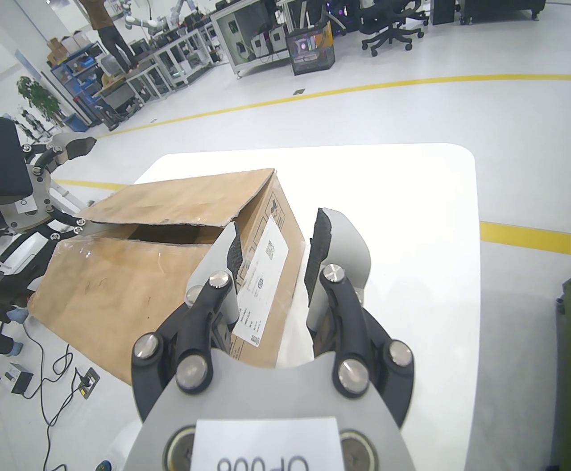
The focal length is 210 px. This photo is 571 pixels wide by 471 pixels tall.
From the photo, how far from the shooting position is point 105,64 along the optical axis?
407.0 centimetres

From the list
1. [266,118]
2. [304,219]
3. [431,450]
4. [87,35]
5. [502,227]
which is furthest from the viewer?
[87,35]

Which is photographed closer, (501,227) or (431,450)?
(431,450)

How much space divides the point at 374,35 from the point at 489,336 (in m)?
3.371

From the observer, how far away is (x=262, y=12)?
9.573 feet

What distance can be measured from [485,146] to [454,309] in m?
1.389

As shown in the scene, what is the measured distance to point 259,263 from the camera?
0.731 ft

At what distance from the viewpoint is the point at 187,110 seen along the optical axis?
323.3 cm

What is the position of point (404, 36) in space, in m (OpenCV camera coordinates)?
(1.526, -2.256, 2.248)

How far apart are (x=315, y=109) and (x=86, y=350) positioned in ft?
7.260

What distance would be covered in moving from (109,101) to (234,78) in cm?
299.8

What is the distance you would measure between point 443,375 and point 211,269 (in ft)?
0.915

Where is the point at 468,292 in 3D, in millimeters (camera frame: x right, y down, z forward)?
(242, 77, 247)

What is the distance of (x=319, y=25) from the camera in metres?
2.198

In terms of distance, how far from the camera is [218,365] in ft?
0.201

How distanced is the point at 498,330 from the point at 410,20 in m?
3.693

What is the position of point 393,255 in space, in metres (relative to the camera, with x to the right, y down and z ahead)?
(0.176, 0.038, 0.308)

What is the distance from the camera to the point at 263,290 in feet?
0.763

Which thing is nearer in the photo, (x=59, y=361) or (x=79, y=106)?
(x=59, y=361)

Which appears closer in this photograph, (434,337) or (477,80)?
(434,337)

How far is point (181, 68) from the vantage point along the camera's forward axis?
4.333m

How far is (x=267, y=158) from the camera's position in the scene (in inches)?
22.59

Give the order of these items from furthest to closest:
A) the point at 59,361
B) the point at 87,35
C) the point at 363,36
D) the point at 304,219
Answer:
the point at 87,35 > the point at 363,36 > the point at 59,361 > the point at 304,219
